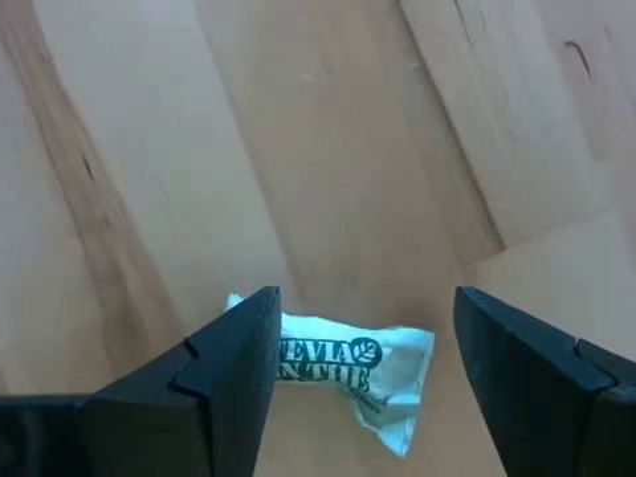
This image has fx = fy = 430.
est. distance the spot at (208,194) to the spot at (1,349) (cm)	7.5
the spot at (365,101) z-depth (cm)	11.9
the spot at (289,257) depth (cm)	12.0
the spot at (449,76) distance to camera (cm)	11.7
the spot at (547,265) depth value (cm)	11.4
distance camera to the spot at (247,203) (cm)	12.1
dist the spot at (289,257) to the spot at (547,265) (cm)	7.0
